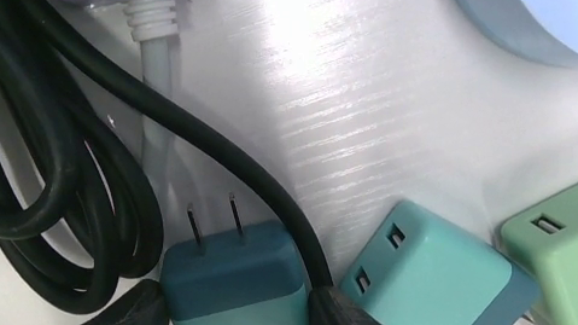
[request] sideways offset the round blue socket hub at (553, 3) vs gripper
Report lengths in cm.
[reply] 7.3 cm right
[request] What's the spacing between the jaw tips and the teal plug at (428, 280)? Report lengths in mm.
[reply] Approx. 57 mm
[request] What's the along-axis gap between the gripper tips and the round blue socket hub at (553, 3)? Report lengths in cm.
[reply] Approx. 2.7 cm
